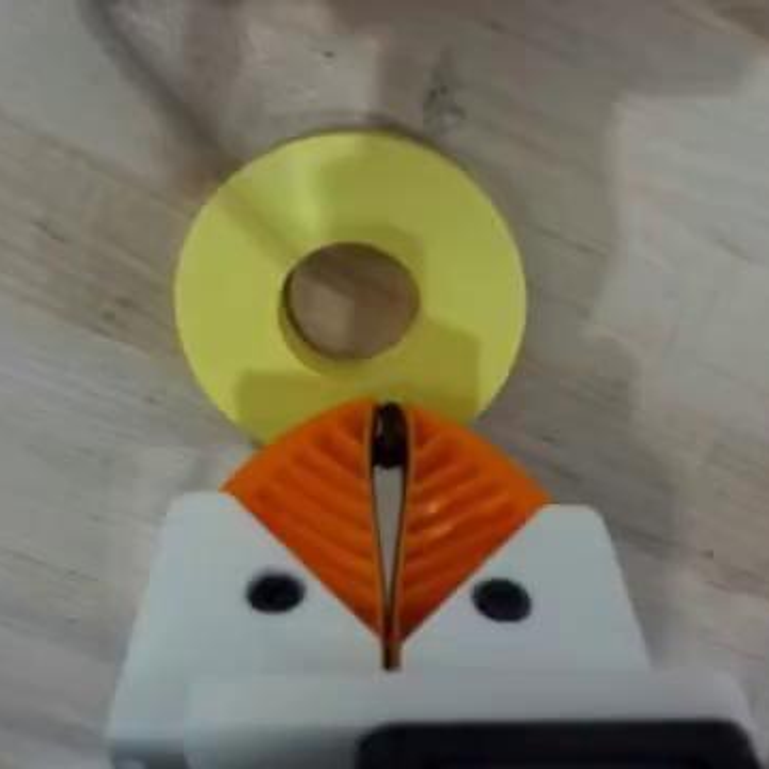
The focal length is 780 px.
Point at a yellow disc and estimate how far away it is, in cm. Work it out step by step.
Pixel: (366, 189)
Edges: (176, 298), (520, 264)
Size in pixels = √((520 - 176)² + (298 - 264)²) = 346 px
Real size ≈ 8.6 cm
Depth = focal length · real size / size in pixels = 780 · 8.6 / 346 = 19.4 cm
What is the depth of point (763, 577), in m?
0.252
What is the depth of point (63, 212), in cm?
20.2
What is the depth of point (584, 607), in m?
0.132
